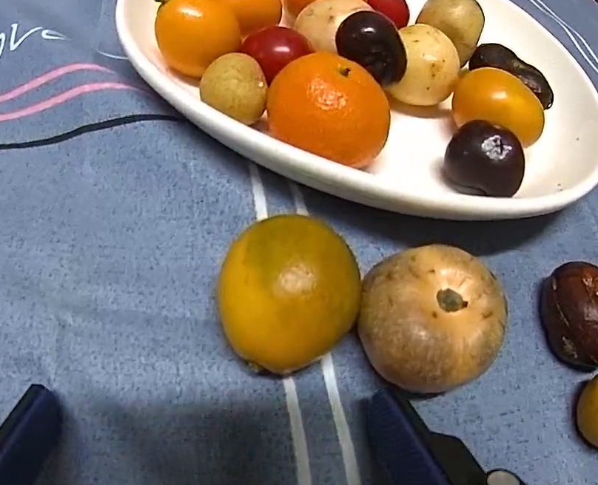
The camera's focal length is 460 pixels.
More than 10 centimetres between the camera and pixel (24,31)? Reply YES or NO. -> YES
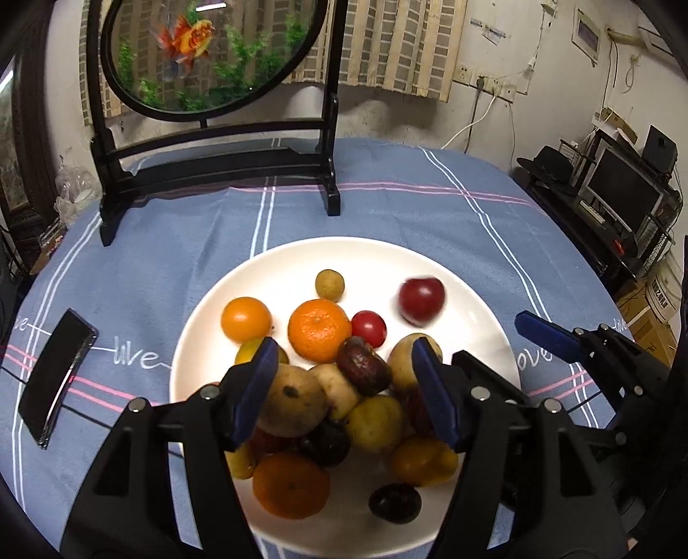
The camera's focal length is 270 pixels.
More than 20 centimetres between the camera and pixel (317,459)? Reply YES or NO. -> NO
